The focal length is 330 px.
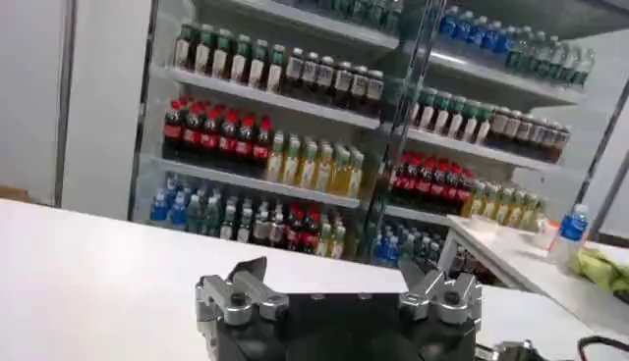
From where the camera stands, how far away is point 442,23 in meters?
1.429

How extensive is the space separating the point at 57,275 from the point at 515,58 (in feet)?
5.926

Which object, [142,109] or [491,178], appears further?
[491,178]

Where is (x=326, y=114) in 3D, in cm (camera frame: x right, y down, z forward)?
(4.8, -29.8, 137.5)

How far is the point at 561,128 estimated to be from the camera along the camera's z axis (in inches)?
61.37

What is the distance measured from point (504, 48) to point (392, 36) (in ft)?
1.812

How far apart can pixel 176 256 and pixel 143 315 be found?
0.152 m

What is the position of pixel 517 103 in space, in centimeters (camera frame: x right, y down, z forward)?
(114.8, -46.2, 182.9)

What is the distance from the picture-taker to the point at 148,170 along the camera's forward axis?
1319 millimetres

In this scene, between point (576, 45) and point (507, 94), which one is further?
point (507, 94)

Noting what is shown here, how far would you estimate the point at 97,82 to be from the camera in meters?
1.783

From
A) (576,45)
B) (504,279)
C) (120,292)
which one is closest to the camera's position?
(120,292)

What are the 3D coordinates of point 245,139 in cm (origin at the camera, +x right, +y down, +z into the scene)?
(-29.2, -18.7, 134.8)

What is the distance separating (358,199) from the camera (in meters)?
1.457

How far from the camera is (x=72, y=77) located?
176.2 cm

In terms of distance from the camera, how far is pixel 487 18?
1523 mm

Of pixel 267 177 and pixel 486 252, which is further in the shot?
pixel 267 177

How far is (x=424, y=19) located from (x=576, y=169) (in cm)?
106.6

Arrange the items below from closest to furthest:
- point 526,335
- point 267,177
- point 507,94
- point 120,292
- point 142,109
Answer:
point 120,292
point 526,335
point 142,109
point 267,177
point 507,94

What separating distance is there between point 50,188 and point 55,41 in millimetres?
818

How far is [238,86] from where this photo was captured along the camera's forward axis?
128.4cm

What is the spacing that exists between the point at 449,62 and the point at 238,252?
4.343ft

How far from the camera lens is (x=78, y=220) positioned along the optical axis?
57.8 cm
